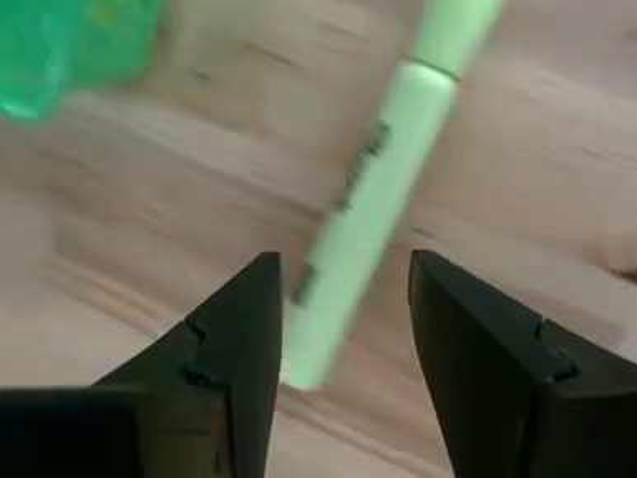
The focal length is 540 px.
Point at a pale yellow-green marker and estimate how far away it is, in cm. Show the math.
Pixel: (382, 171)
Endpoints: (359, 159), (414, 186)
Size in the image = sqrt((414 - 359)**2 + (186 - 159)**2) = 61 px
Real size ~ 1.6 cm
Distance from the camera = focal length * real size / size in the image = 540 * 1.6 / 61 = 14.2 cm
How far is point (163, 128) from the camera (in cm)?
17.1
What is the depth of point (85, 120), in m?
0.176
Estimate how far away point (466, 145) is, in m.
0.152
